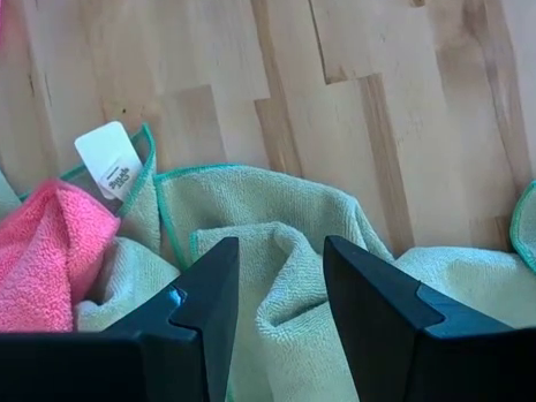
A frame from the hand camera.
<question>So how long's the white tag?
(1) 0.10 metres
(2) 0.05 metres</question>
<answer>(2)</answer>
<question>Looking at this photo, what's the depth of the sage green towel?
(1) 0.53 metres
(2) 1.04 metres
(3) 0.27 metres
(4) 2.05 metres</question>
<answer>(3)</answer>
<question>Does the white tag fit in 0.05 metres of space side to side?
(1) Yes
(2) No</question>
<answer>(1)</answer>
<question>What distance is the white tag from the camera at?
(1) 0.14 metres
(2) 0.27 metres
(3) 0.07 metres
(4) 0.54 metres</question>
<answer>(2)</answer>
